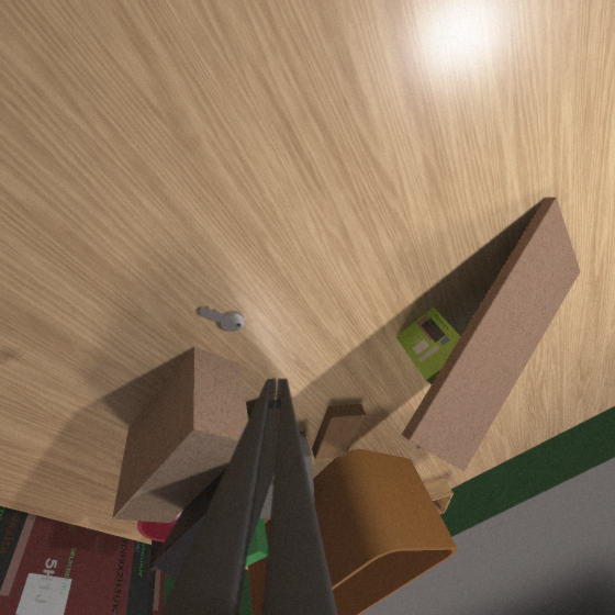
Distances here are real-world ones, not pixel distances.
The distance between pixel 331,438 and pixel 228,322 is 0.202 m.
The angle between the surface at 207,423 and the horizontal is 90 degrees.
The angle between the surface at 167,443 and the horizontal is 90 degrees.
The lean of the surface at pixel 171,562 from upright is 59 degrees.
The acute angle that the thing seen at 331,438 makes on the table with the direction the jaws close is 77 degrees.
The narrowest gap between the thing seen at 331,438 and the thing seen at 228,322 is 0.154 m.
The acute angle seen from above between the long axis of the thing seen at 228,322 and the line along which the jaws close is 29 degrees.
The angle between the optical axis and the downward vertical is 39 degrees.
